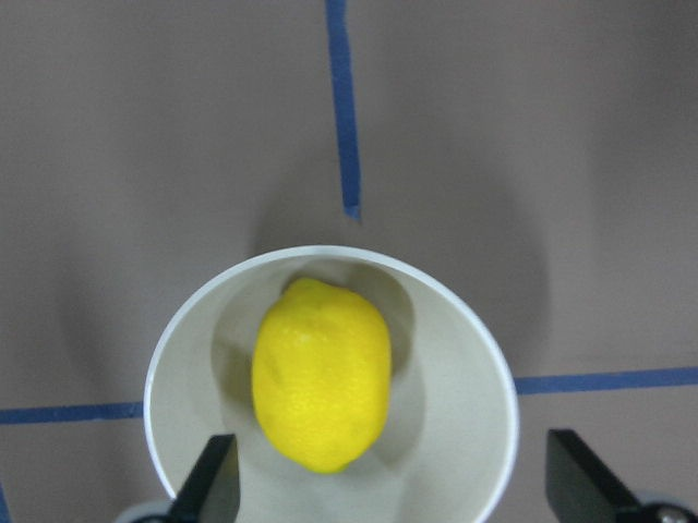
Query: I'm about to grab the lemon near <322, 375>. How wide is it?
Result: about 6.1 centimetres
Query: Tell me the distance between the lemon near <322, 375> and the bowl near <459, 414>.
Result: about 7.3 centimetres
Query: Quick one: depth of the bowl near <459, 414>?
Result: about 23.7 centimetres
